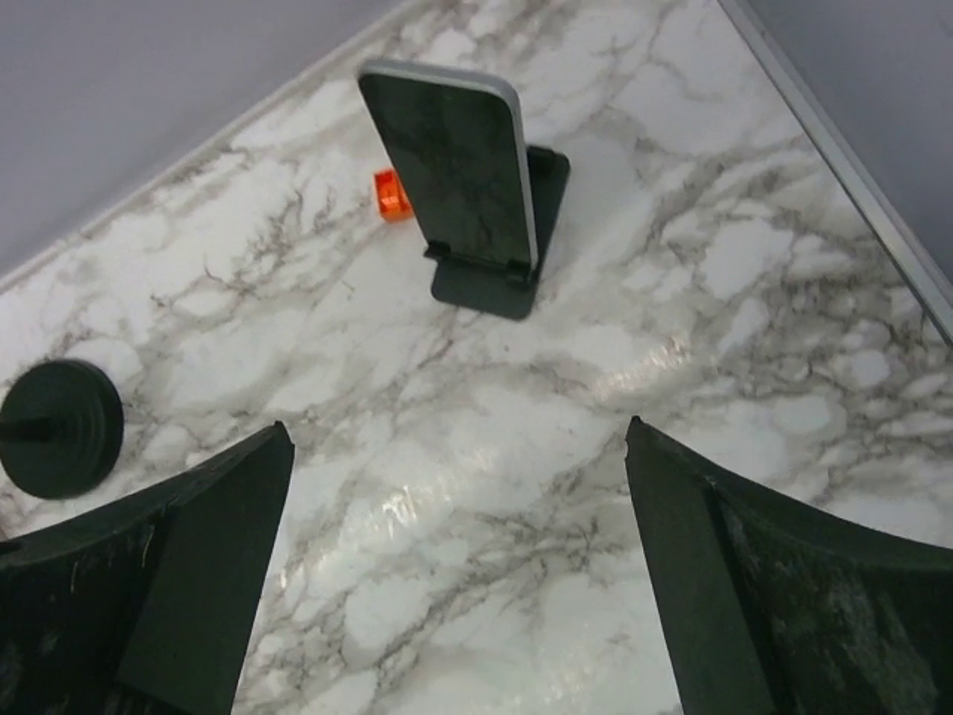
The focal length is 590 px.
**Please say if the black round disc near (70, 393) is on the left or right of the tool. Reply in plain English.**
From the hand's current position, the black round disc near (70, 393) is to the left.

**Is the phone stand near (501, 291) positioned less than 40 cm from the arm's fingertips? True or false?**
True.

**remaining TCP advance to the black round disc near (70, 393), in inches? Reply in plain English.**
Ignoring sideways offset, the black round disc near (70, 393) is ahead of the fingertips along the gripper's axis by 7.5 in.

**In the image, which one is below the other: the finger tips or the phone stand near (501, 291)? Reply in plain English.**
The finger tips appear below the phone stand near (501, 291) in the image.

